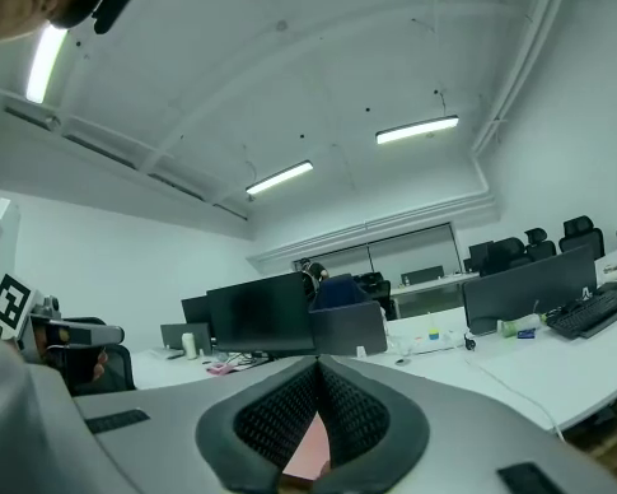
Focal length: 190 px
- Distance of the point at (243,363) from the lens (meters)? Roughly is fine. Answer in JSON.
- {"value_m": 1.0}
- Depth to the point at (308,172), please. Report lengths in meters. Roughly is fine. Answer in JSON.
- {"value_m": 3.6}
- What distance is the point at (471,331) from the camera at (meters)? Roughly is fine. Answer in JSON.
- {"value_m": 0.6}
- Please compute the straight-line distance between the point at (243,363) and the point at (485,287). Report lengths in meters. Roughly is fine. Answer in JSON.
- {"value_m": 1.3}
- Please compare the point at (485,287) and the point at (195,242) and say which is nearer to the camera. Answer in JSON.
- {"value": "point at (485,287)"}
- how far is it the point at (431,107) to the point at (195,242)
Report lengths in meters. Roughly is fine. Answer in JSON.
- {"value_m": 4.5}
- The point at (330,255) is less than 6.9 m from camera, true? Answer in JSON.
- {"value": true}
